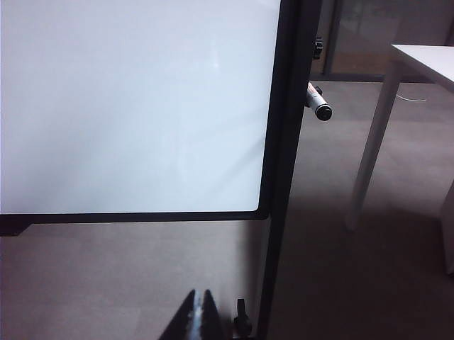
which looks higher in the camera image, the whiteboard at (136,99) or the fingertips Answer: The whiteboard at (136,99).
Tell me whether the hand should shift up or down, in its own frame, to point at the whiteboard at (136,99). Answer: Down.
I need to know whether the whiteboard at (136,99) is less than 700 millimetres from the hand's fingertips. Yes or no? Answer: Yes.
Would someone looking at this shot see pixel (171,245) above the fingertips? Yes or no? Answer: Yes.
